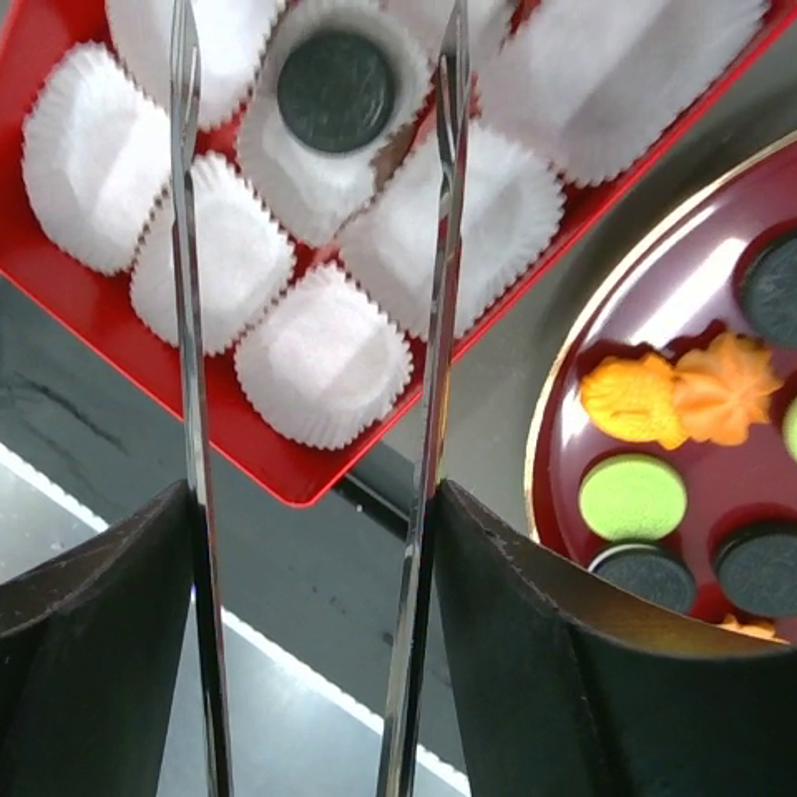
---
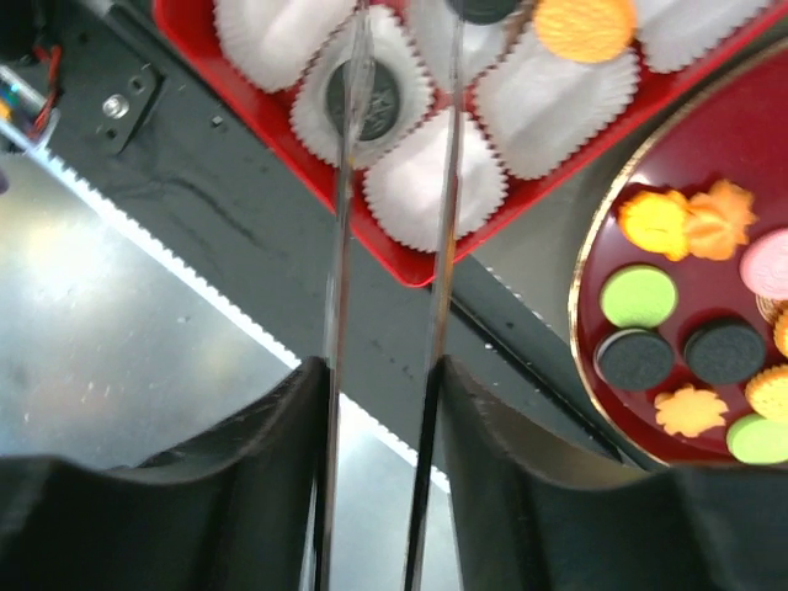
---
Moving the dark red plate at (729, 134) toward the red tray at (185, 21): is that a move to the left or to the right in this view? left
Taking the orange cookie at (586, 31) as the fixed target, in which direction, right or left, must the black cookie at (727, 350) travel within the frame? left
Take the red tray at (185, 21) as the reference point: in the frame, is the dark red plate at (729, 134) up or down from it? down
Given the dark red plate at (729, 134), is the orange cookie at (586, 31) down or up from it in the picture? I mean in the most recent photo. up
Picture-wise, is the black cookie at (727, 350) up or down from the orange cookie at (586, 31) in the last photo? down
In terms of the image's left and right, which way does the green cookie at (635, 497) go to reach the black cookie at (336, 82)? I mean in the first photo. left
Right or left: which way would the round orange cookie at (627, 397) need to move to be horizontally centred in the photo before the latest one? left
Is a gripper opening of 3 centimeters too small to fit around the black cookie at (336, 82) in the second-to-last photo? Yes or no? yes
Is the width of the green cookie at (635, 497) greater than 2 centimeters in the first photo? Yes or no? yes
